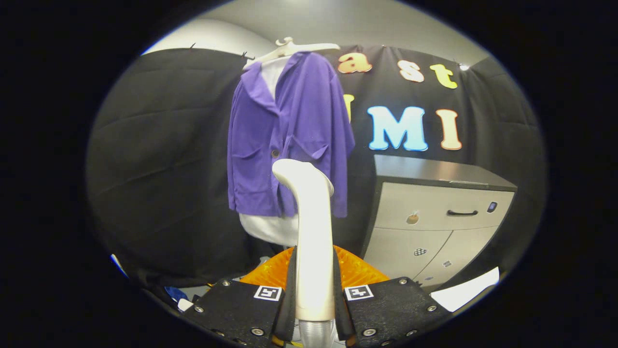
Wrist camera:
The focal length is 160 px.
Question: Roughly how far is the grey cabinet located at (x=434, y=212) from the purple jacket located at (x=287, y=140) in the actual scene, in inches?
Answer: 16.3

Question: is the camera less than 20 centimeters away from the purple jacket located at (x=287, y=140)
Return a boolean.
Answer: False

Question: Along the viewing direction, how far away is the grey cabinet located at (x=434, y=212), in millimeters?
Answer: 294

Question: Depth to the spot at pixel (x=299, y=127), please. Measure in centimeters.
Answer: 36.3

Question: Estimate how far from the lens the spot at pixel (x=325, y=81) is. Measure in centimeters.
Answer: 32.9

